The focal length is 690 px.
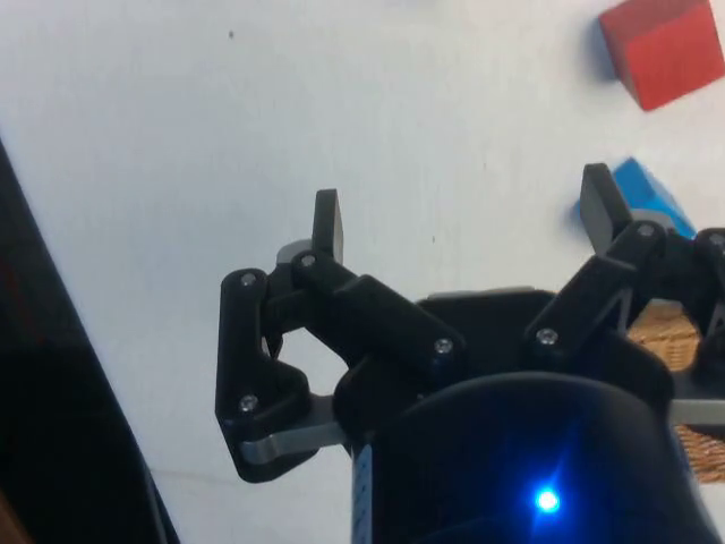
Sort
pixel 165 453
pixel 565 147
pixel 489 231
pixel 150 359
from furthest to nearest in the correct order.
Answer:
pixel 165 453, pixel 150 359, pixel 489 231, pixel 565 147

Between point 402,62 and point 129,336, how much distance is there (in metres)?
0.321

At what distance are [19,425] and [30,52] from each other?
1.538m

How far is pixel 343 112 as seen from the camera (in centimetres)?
45.8

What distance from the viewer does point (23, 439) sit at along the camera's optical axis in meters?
1.671

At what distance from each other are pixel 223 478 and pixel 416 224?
36.1 cm

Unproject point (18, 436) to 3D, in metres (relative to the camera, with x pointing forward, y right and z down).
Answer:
(1.681, -0.837, 0.369)

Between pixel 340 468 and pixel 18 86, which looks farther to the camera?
pixel 340 468

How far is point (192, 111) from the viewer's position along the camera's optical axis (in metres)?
0.456

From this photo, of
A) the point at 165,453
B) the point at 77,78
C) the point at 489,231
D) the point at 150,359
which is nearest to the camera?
the point at 77,78

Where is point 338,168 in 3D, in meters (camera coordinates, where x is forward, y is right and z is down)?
(0.484, -0.019, -0.082)

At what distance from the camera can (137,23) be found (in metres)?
0.420

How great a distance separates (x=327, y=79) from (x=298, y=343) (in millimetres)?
237

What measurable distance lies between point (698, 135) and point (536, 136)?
0.363 feet

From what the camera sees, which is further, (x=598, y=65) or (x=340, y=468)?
(x=340, y=468)

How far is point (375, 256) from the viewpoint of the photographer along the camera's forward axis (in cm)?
53.4

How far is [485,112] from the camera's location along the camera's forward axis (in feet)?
1.509

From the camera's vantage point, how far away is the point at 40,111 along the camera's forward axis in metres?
0.455

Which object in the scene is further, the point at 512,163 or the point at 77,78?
the point at 512,163

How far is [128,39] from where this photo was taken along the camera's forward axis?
0.426 m

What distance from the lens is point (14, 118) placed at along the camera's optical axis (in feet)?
1.502

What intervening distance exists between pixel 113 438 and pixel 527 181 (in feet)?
4.684

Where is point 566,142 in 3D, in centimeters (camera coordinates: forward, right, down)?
(47.5, 13.9, -9.7)
